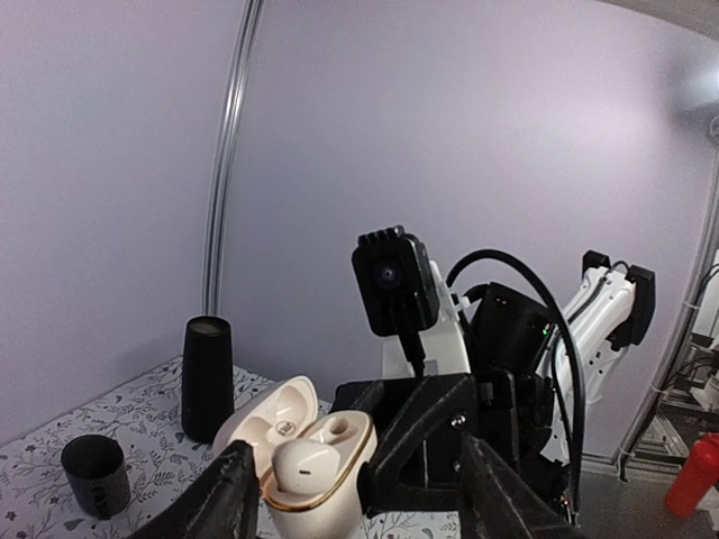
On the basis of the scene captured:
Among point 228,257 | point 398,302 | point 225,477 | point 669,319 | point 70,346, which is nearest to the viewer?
point 225,477

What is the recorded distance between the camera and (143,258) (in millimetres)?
677

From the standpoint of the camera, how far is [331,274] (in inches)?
31.10

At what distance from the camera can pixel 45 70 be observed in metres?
0.38

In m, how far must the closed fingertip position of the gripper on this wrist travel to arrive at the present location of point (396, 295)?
0.10

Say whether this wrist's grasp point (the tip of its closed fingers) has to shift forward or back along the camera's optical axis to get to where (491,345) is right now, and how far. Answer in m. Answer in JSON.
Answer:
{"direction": "forward", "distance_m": 0.148}

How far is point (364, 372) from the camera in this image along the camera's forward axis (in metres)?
0.80

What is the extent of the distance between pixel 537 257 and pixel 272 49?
2.326 ft

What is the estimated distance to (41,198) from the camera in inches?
17.19

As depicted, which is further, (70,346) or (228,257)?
(228,257)

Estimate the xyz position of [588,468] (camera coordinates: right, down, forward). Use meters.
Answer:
(0.485, 0.428, 0.623)

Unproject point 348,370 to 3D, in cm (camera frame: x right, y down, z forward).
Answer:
(-1.6, 22.9, 81.2)

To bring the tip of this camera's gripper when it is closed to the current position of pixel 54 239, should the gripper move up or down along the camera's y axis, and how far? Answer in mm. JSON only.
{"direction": "up", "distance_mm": 91}

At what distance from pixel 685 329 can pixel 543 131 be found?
0.48m

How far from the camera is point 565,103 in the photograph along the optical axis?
58.7 cm

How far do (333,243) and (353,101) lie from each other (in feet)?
0.95

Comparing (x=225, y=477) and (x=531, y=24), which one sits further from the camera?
(x=531, y=24)

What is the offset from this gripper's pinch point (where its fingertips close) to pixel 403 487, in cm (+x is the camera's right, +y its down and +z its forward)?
(1.7, 3.0, 3.0)

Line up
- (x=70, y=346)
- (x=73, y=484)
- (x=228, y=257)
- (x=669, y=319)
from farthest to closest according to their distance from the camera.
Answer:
(x=228, y=257) > (x=669, y=319) > (x=70, y=346) > (x=73, y=484)

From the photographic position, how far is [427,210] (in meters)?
0.71

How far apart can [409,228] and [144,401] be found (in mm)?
619

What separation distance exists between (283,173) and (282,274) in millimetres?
219

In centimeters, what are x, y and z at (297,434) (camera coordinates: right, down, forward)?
(-2.0, 5.6, 11.8)

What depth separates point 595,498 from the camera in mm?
537

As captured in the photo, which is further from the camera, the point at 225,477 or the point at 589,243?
the point at 589,243

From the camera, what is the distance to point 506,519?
6.1 cm

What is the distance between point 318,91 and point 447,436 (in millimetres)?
738
